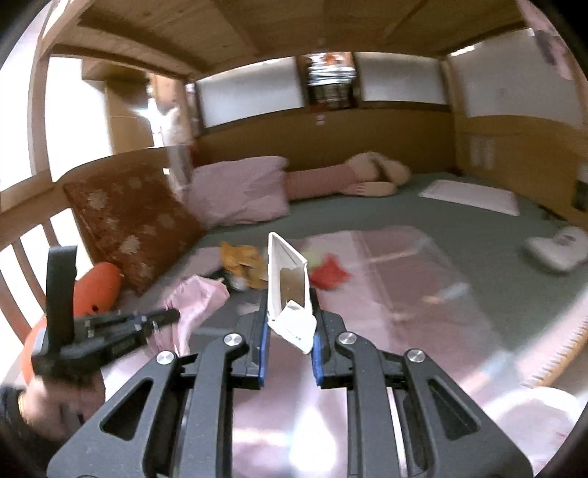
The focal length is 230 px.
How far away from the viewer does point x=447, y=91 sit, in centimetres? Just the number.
113.2
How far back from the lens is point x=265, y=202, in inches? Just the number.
38.8
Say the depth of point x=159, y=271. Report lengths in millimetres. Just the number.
639
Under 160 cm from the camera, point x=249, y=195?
Yes
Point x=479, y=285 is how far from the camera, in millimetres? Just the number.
367
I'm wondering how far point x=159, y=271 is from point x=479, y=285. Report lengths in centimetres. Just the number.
88.4
